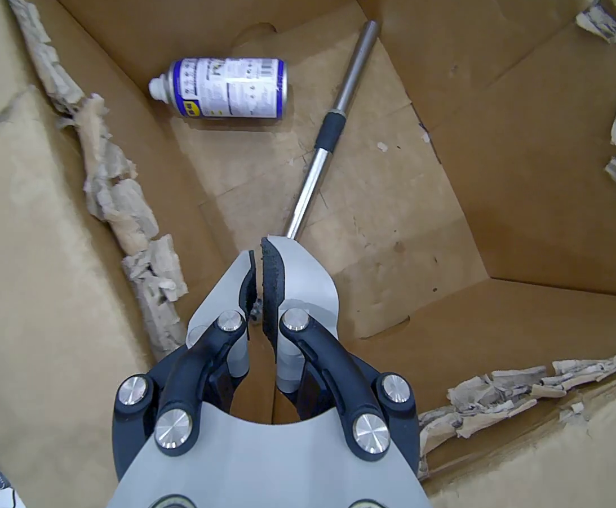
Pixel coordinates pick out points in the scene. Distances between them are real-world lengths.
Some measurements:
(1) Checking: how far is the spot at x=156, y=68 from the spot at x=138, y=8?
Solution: 2 inches
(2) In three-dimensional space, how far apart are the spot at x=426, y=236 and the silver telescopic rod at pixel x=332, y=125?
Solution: 5 inches
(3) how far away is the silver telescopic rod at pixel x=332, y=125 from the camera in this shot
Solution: 9 inches
